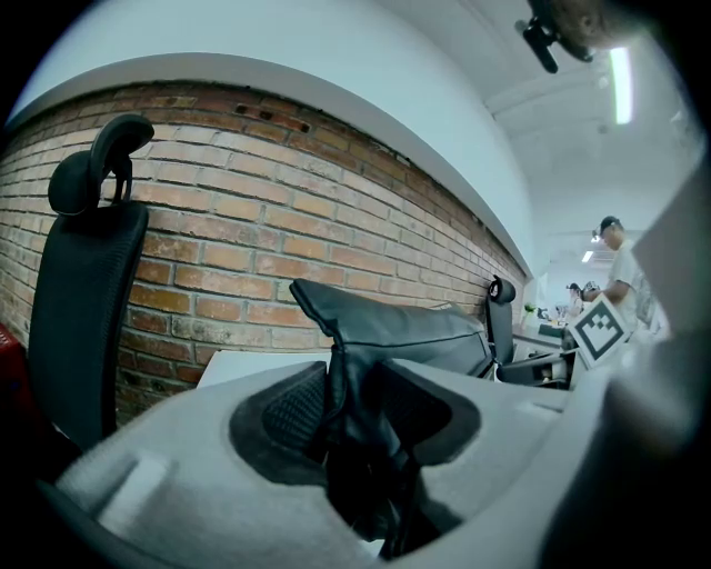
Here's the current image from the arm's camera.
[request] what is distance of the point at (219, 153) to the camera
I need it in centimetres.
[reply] 27.4
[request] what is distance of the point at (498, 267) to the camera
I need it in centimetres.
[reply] 107.9
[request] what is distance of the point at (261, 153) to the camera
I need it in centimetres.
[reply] 32.4
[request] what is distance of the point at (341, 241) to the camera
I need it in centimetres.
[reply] 44.7
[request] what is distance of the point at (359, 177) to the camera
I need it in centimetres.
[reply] 45.8
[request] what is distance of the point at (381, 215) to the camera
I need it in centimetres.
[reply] 50.5
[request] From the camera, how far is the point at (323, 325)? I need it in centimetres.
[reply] 9.7
